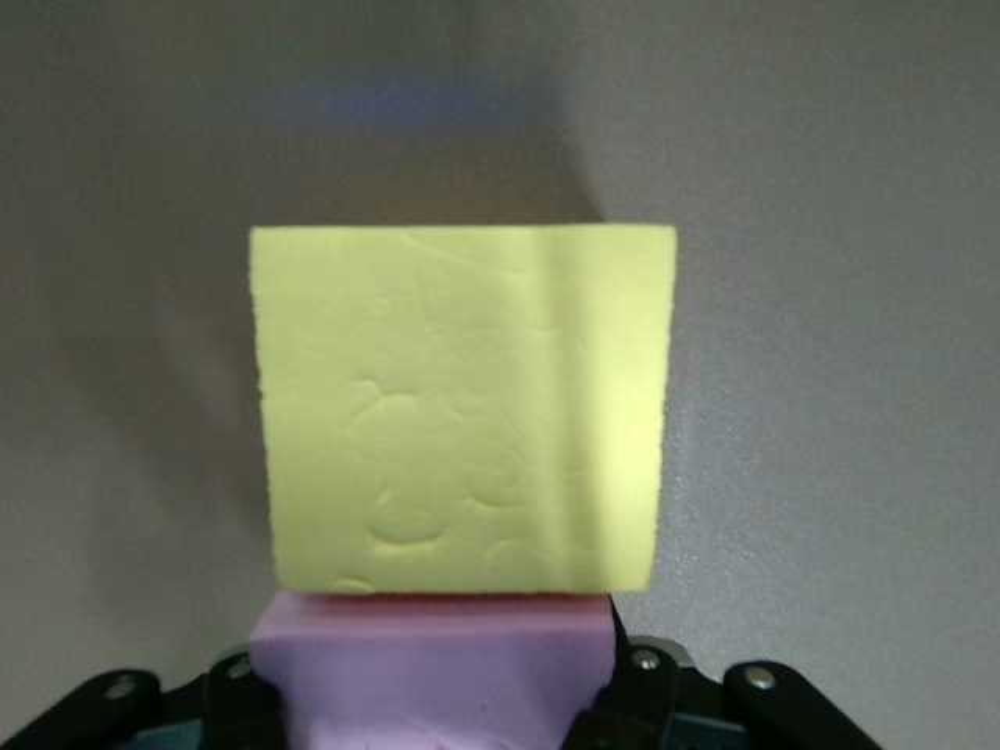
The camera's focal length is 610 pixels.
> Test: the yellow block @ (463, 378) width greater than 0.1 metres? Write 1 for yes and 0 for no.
0
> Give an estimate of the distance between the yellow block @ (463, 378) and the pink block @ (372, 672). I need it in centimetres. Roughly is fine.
5 centimetres
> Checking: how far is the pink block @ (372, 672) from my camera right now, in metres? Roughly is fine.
0.10 metres
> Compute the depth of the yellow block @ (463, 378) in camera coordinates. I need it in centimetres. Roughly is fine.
9 centimetres
